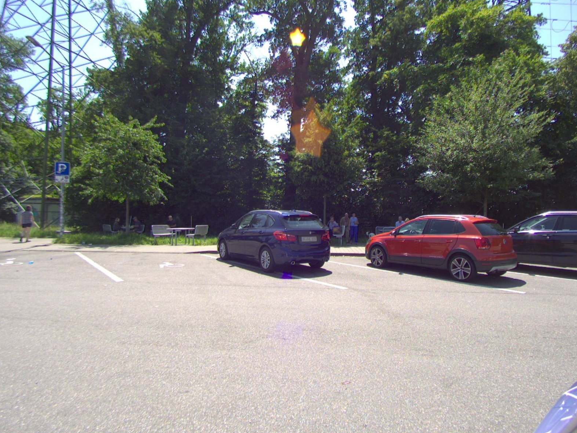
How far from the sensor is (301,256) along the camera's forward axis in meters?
8.96

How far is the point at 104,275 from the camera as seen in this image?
8.48 metres

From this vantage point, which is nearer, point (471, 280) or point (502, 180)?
point (471, 280)

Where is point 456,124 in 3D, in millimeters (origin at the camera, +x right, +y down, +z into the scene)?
(8268, -4347, 18010)

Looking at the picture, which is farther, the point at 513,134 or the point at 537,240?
the point at 513,134

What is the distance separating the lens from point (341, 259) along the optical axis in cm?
1183

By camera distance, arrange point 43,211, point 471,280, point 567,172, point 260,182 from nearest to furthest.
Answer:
1. point 471,280
2. point 567,172
3. point 260,182
4. point 43,211

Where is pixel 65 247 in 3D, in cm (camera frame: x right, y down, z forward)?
(-890, 121, 1445)

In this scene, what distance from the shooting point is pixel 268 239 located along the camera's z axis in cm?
930

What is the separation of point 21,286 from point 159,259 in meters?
4.48

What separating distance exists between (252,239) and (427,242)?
447cm

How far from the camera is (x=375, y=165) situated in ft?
82.6

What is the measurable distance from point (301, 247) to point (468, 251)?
12.4 ft

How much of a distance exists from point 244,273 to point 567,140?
2070 centimetres

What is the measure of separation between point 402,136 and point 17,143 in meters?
55.8

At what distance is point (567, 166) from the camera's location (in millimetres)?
20182

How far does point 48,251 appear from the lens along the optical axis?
13.6 m

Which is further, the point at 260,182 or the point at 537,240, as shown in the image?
the point at 260,182

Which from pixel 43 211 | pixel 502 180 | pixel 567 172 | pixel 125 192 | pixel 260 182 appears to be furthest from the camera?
pixel 43 211

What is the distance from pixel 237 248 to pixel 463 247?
5.97 meters

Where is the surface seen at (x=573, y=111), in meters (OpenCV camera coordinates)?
(18.14, -6.43, 23.48)

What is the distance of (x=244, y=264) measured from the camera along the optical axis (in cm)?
1054

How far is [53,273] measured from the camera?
8.71 metres
